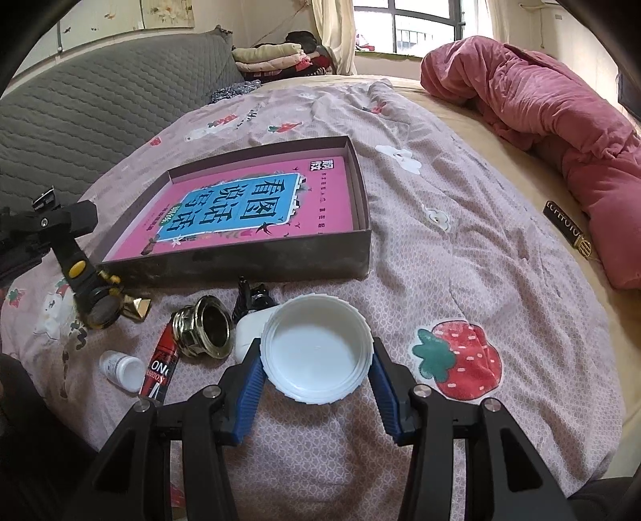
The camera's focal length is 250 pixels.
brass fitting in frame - Yes.
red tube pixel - (160, 365)
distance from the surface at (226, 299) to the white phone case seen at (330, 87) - Not visible.
